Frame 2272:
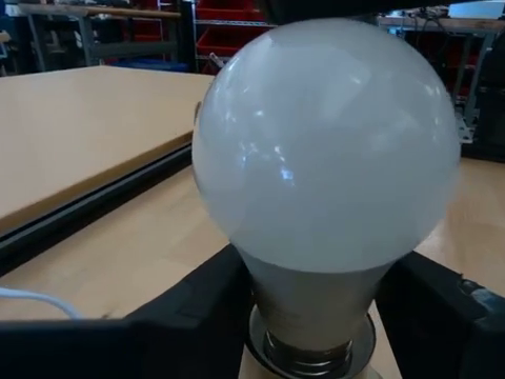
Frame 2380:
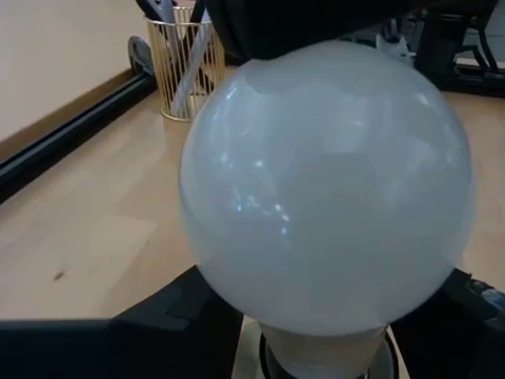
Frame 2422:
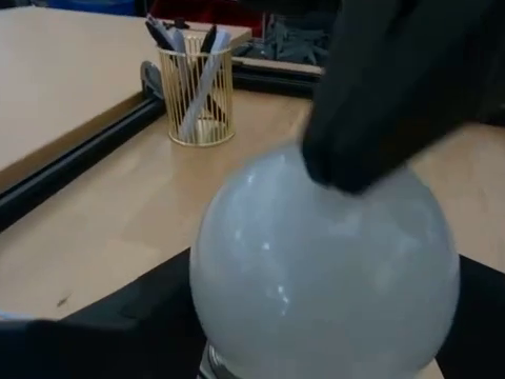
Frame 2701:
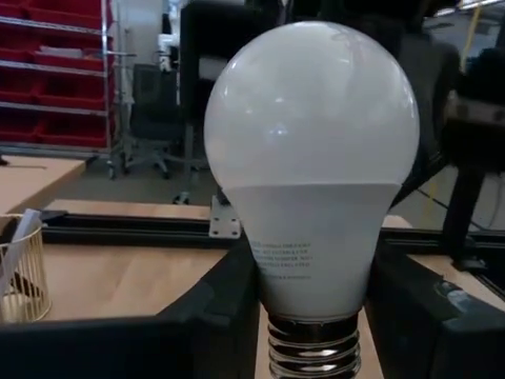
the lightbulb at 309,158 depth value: 7.5cm
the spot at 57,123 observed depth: 321.0cm
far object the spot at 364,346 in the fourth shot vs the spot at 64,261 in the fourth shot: the spot at 64,261 in the fourth shot
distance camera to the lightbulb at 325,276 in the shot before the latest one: 6.0cm
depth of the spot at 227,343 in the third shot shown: 6.8cm
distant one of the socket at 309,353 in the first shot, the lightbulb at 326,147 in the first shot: the socket
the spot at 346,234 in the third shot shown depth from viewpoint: 6.1cm
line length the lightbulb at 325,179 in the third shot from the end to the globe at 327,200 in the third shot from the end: 0.3cm
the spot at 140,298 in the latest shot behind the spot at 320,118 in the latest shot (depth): 36.1cm
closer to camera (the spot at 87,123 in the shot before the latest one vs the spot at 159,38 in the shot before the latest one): the spot at 159,38 in the shot before the latest one
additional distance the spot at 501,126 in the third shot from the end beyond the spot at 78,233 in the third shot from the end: 13.3cm
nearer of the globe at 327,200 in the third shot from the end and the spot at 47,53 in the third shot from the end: the globe at 327,200 in the third shot from the end
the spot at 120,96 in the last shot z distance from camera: 336.2cm
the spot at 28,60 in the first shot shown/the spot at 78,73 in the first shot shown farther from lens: the spot at 28,60 in the first shot shown
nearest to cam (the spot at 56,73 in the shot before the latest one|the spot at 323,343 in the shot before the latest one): the spot at 323,343 in the shot before the latest one
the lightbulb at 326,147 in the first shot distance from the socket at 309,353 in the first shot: 6.5cm
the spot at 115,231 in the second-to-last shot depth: 27.7cm
